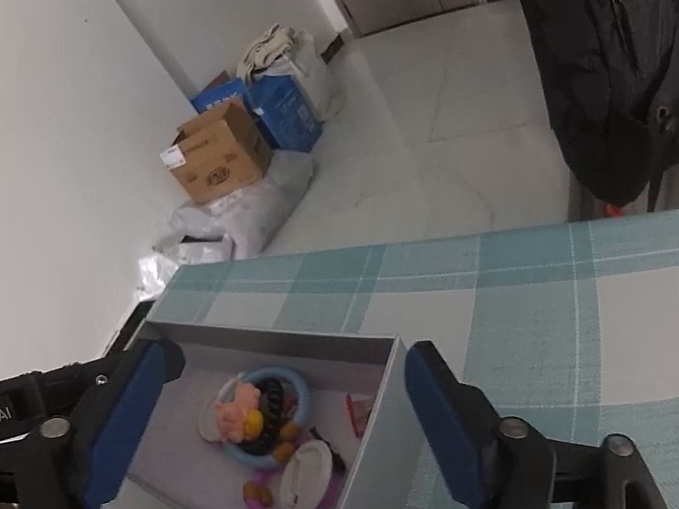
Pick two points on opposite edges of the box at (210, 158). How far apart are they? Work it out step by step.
Actual size ~ 28.7 cm
Endpoints: (178, 180), (256, 129)
Size in the image = sqrt((256 - 178)**2 + (180 - 129)**2) = 93 px
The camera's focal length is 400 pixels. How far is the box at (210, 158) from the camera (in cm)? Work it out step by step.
Depth = focal length * actual size / size in the image = 400 * 28.7 / 93 = 123.4 cm
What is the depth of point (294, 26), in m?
1.933
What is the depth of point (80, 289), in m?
1.021
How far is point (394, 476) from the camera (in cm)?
13.9
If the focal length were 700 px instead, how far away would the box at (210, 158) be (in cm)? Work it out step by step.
Depth = focal length * actual size / size in the image = 700 * 28.7 / 93 = 216.0 cm
